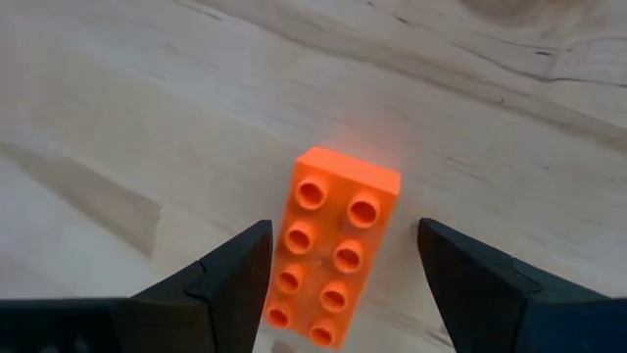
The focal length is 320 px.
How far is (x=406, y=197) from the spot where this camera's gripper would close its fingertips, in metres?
0.023

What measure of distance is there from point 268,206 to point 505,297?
8.6cm

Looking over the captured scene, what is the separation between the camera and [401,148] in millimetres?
105

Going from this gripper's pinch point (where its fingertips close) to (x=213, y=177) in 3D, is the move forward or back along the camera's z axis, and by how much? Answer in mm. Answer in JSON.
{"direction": "forward", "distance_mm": 20}

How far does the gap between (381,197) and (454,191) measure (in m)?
0.030

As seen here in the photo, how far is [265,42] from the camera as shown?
0.107m

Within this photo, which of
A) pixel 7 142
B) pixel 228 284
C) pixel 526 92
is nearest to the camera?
pixel 228 284

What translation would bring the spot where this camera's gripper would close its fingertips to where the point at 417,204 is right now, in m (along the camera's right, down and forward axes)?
(0.023, -0.009, 0.000)

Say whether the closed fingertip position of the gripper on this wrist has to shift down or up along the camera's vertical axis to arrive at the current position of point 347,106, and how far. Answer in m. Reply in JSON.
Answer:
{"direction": "up", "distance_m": 0.042}

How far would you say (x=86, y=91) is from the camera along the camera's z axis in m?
0.134

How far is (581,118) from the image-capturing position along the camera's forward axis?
0.089 m

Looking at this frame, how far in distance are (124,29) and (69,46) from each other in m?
0.031

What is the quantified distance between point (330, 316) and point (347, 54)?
86 millimetres

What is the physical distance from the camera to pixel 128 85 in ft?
0.418

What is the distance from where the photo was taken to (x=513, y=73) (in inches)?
3.56

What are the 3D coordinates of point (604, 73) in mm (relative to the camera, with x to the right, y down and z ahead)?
(77, -28, 85)

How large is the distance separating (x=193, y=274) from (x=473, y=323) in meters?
0.066

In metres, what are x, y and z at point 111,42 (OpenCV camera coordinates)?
(-0.082, -0.053, 0.124)

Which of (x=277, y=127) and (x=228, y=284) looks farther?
(x=277, y=127)

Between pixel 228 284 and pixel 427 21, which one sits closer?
pixel 228 284

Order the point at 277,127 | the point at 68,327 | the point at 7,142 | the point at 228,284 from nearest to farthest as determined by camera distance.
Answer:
1. the point at 68,327
2. the point at 228,284
3. the point at 277,127
4. the point at 7,142

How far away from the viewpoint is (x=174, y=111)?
125 mm

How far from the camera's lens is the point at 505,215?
4.04 inches

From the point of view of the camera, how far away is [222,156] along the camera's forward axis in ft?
0.411

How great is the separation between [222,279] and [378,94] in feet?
0.235

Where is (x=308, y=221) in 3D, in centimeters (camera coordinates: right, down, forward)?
(-0.3, 1.4, 9.9)

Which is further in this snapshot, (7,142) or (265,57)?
(7,142)
